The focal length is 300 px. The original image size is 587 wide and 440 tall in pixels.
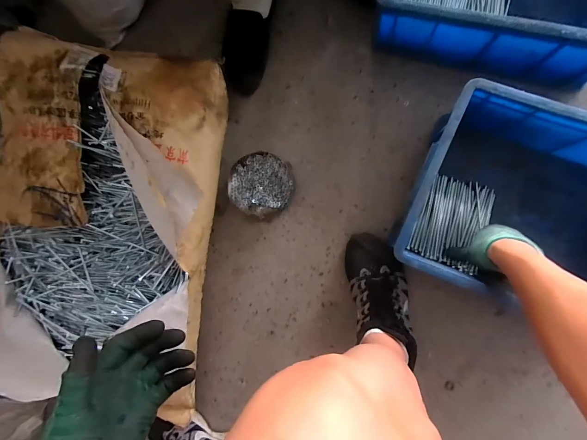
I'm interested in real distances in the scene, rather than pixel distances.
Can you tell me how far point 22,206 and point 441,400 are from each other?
92.0 cm

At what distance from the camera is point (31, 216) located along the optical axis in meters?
0.58

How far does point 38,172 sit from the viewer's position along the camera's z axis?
1.837ft

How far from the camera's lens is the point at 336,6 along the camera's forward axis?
625 millimetres

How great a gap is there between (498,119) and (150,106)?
605 mm

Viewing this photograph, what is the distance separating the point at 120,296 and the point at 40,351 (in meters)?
0.24

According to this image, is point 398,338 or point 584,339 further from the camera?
point 398,338

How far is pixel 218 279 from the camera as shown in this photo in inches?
25.84

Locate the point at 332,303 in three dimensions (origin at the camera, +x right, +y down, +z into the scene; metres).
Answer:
(0.083, 0.179, 0.636)

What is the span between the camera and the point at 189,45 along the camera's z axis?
2.305 feet

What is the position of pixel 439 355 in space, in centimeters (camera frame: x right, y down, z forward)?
(29.4, 27.2, 59.7)

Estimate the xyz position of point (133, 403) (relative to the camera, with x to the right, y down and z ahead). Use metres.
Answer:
(-0.172, 0.197, 0.319)

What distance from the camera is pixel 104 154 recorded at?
59.0cm

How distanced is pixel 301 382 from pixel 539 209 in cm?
58.5

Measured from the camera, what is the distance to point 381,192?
608 mm

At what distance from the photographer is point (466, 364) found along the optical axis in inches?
23.47

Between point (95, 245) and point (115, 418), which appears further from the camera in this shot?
point (95, 245)

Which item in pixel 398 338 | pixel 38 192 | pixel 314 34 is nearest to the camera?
pixel 398 338

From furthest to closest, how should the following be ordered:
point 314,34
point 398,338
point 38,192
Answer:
1. point 314,34
2. point 38,192
3. point 398,338

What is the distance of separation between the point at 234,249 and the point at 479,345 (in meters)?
0.54

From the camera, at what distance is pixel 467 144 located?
1.746 feet

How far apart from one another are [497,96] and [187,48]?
25.64 inches

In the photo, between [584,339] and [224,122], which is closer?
[584,339]
